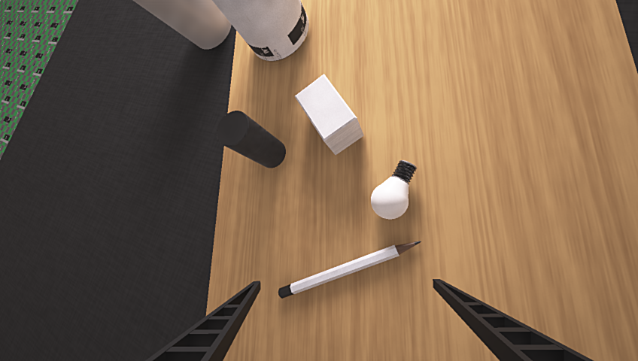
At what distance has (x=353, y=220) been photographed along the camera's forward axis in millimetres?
200

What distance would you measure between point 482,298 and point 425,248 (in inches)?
1.75

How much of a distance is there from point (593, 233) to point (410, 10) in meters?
0.216

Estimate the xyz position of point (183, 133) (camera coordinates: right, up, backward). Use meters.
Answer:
(-0.152, 0.053, -0.283)

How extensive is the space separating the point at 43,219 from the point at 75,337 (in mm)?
168

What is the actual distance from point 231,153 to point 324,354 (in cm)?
19.4

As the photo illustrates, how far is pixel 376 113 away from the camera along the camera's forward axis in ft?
0.701

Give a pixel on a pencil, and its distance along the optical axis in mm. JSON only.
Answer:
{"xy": [345, 269], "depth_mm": 187}

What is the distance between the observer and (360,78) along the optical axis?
226mm

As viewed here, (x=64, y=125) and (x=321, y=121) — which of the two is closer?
(x=321, y=121)

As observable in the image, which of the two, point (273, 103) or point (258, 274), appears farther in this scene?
point (273, 103)

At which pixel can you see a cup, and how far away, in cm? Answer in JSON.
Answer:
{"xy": [192, 19], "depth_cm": 25.6}

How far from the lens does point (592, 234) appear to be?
0.152 meters

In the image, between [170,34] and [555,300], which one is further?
[170,34]

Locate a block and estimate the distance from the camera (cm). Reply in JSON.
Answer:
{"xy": [329, 114], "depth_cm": 18.8}

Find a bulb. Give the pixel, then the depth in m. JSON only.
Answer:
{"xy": [393, 192], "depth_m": 0.171}

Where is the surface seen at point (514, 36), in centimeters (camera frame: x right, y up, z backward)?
(14.9, 11.0, -19.1)

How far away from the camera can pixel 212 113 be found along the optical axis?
0.275 meters

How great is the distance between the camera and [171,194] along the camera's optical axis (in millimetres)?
269

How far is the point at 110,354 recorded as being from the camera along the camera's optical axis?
0.816 feet

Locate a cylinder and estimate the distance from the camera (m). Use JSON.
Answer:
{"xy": [250, 139], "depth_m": 0.183}

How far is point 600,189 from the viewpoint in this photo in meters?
0.156
